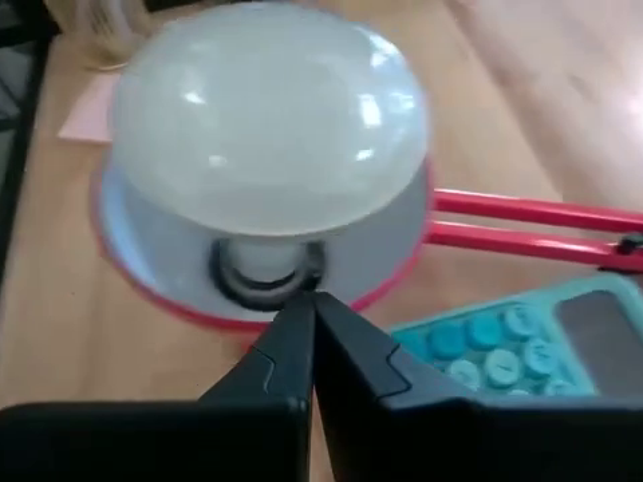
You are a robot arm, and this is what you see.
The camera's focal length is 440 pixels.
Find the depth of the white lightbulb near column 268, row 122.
I'd estimate 0.126 metres.
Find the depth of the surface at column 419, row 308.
I'd estimate 0.265 metres.
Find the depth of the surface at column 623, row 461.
I'd estimate 0.039 metres.
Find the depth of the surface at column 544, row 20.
I'd estimate 0.392 metres.
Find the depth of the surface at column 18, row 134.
I'd estimate 0.365 metres.
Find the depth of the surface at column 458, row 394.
I'd estimate 0.062 metres.
